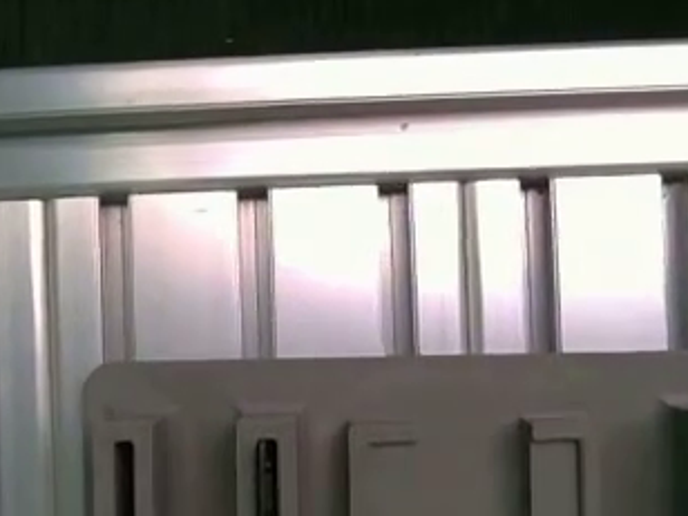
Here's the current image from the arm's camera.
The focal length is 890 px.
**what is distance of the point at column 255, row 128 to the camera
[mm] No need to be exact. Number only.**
257

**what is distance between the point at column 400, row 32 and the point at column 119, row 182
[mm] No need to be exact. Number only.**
891

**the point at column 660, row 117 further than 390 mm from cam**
No

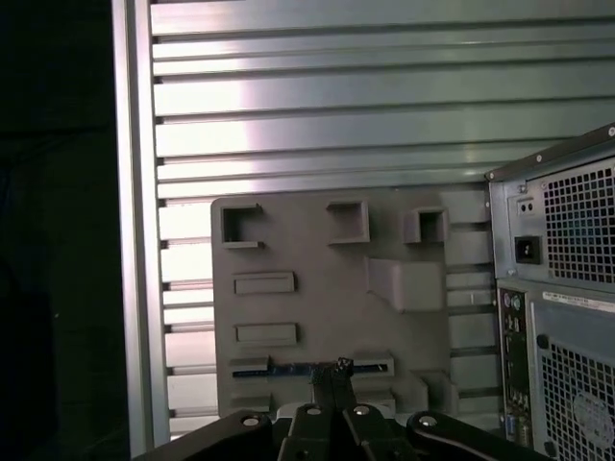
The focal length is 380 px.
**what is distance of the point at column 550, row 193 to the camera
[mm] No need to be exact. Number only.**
295

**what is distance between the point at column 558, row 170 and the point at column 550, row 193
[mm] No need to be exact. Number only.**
20

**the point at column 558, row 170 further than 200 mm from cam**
Yes

